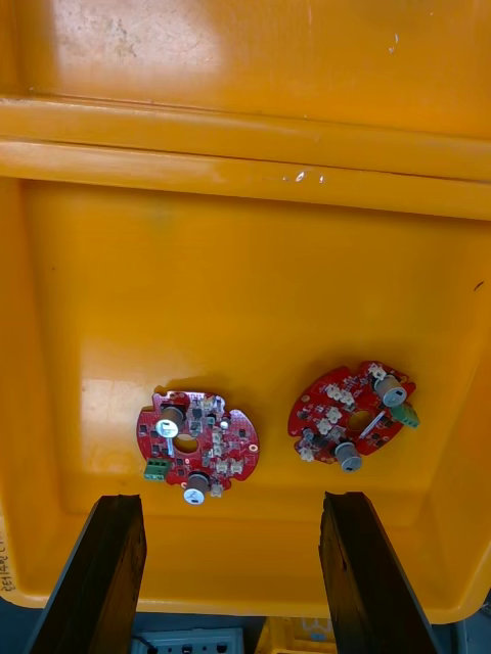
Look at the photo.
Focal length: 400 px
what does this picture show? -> two red circuit boards lying in a yellow-orange plastic bin, with a pair of dark gripper fingers at the bottom of the view.
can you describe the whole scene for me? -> the camera looks down into a yellow-orange plastic bin that's mostly empty apart from two red, roundish circuit boards with silver cylindrical parts and green connectors. one board is left of center and the other is tilted over on the right. two black gripper fingers reach in from the bottom edge, and bits of blue and yellow items show beyond the bin.
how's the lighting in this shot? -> bright enough, with some glare on the plastic
How far away does the spot at x=311, y=390 sit from the point where this was shot? -> I'd say 26.8 centimeters.
What's the distance to the yellow bin at x=247, y=91 from the camera position? -> The depth is 21.0 centimeters.
